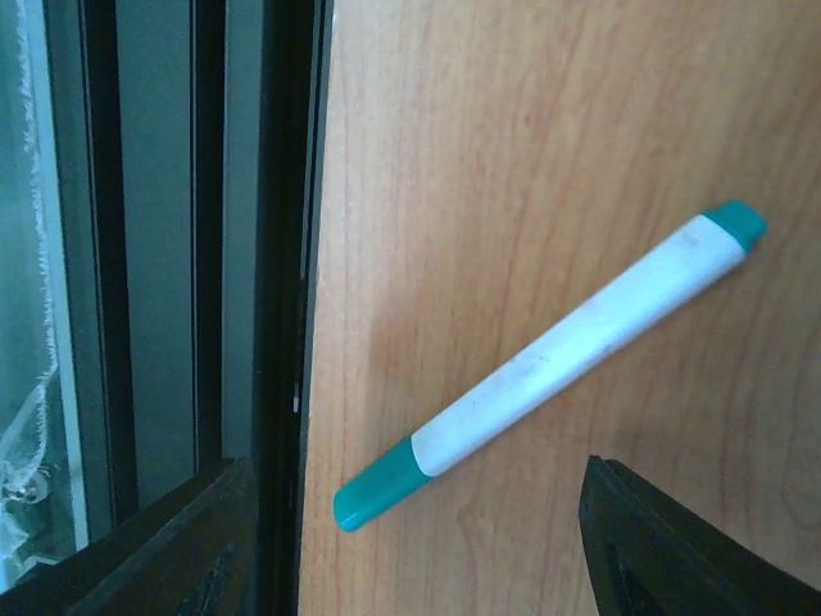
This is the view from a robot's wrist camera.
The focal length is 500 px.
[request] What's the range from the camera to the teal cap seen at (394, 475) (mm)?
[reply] 131 mm
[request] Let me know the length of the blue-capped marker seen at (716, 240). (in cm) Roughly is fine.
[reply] 12 cm
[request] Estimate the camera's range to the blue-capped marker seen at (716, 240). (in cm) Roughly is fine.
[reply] 10 cm
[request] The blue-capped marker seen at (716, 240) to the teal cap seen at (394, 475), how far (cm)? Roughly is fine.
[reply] 9 cm
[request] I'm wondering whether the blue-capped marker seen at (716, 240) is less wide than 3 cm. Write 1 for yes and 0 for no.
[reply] 1
